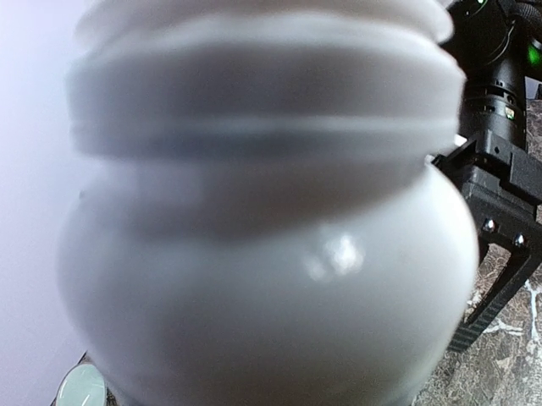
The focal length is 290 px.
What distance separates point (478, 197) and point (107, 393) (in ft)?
1.32

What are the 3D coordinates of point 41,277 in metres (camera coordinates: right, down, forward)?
(-0.388, 0.127, 0.392)

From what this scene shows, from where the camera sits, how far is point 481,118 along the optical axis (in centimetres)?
13.6

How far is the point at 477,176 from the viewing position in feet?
0.35

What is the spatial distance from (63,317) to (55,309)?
0.075 ft

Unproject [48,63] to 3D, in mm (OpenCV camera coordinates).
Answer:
(-380, -248, 372)

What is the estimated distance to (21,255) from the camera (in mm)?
365

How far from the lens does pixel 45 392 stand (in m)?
0.37

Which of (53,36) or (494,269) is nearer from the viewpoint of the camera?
(494,269)

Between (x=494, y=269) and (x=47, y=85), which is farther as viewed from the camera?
(x=47, y=85)

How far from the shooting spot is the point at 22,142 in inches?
14.13

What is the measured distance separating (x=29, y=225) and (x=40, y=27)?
0.35 metres

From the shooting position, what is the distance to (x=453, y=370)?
20.4cm

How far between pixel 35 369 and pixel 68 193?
1.128 ft

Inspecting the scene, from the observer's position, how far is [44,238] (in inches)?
15.72

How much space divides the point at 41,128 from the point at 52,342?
0.39 meters

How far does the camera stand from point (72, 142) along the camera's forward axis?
0.43 metres

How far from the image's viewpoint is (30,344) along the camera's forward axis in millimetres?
361

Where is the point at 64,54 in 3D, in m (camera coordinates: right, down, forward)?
(-0.361, -0.272, 0.392)

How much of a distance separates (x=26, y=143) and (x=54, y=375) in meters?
0.43
